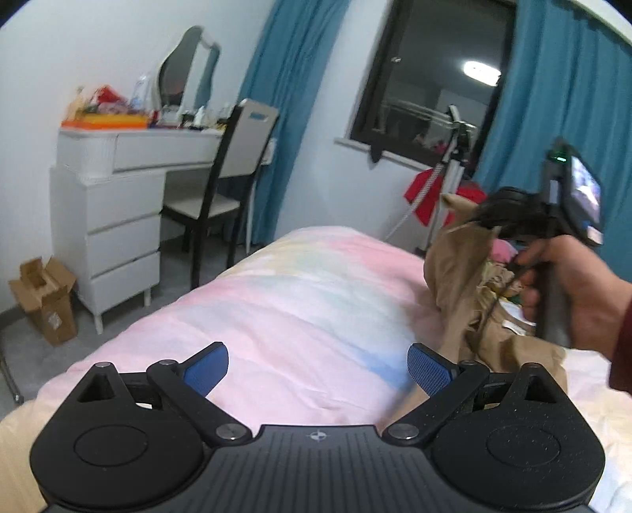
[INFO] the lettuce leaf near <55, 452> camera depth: no lettuce leaf visible
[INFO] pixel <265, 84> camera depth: 1.53 m
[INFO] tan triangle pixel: tan triangle not visible
